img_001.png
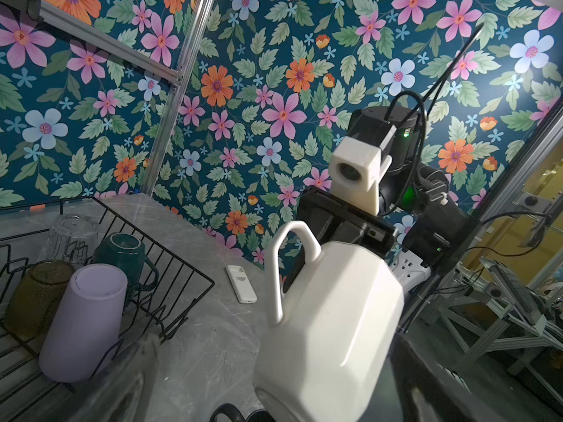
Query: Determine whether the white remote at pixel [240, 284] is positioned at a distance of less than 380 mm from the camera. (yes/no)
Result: no
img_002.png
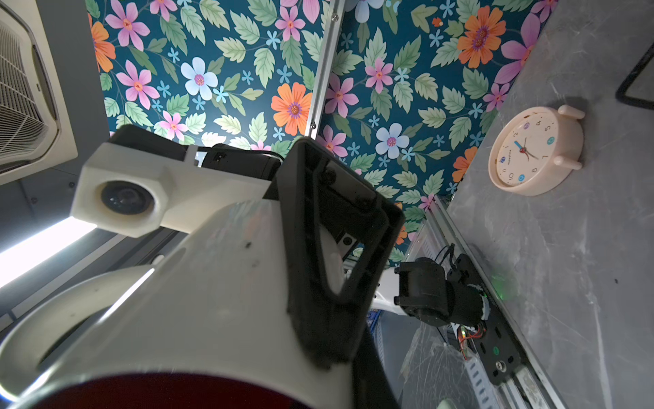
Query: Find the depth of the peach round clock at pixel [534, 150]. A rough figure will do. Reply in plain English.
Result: Seen from the camera, the peach round clock at pixel [534, 150] lies at a depth of 343 mm.
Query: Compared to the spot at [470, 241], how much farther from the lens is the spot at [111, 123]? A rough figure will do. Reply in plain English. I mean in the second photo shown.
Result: The spot at [111, 123] sits deeper in the scene than the spot at [470, 241], by 164 mm.
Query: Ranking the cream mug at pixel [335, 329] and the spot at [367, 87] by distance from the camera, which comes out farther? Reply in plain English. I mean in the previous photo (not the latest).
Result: Of the cream mug at pixel [335, 329] and the spot at [367, 87], the more remote from the camera is the spot at [367, 87].
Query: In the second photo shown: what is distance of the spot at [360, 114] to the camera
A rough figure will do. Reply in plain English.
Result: The depth of the spot at [360, 114] is 587 mm.
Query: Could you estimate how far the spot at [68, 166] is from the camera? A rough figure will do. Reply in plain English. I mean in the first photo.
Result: The range from the camera to the spot at [68, 166] is 600 mm.
